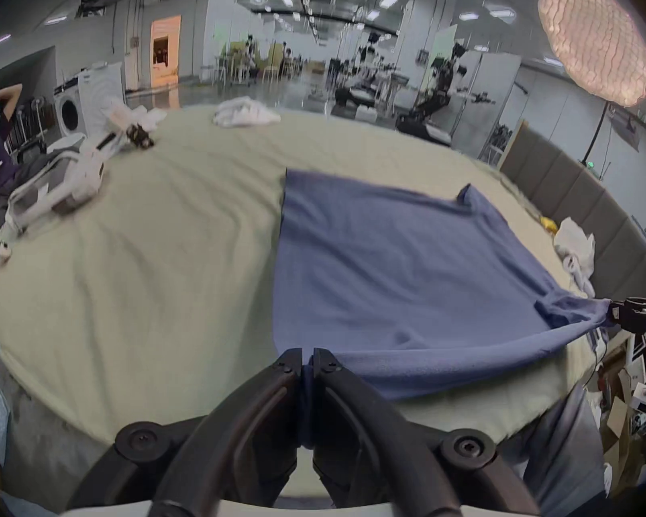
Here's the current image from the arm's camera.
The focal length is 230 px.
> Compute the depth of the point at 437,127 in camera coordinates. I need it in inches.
It's roughly 94 in from the lens.
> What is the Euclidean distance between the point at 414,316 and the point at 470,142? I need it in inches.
Approximately 133 in.
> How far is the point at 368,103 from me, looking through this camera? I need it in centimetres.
321 cm, roughly.
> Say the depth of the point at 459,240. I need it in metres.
0.41 m.
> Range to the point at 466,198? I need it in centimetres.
Around 52 cm.
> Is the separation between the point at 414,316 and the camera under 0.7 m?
yes
